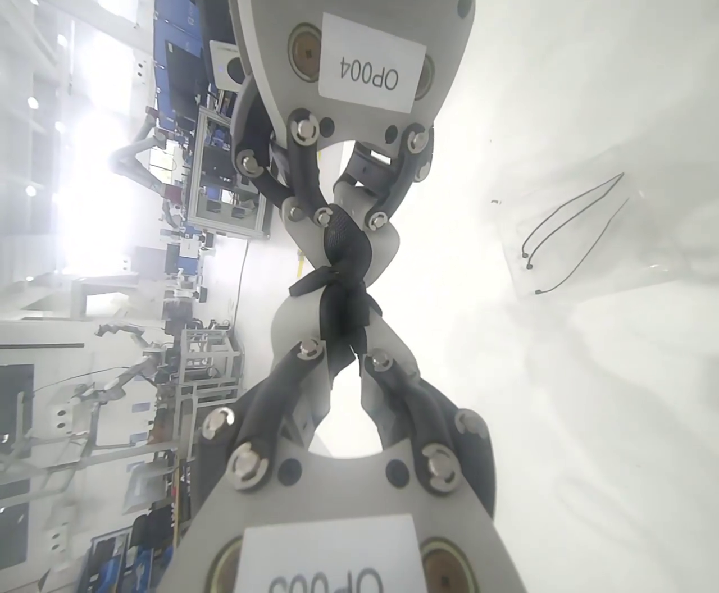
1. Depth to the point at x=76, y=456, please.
roughly 327.0 cm
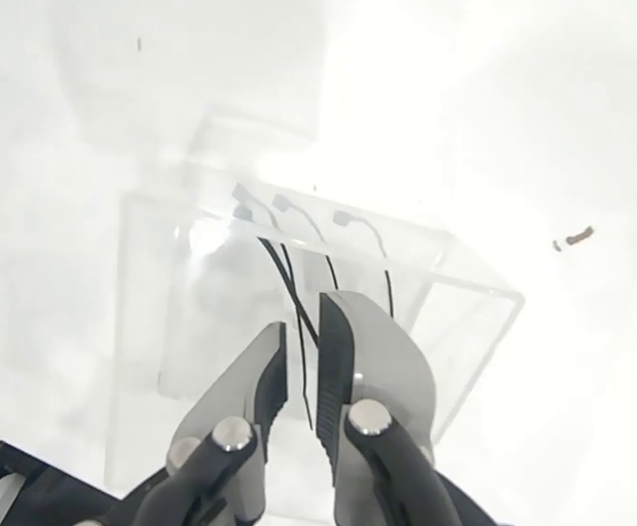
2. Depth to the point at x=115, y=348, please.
roughly 14.8 cm
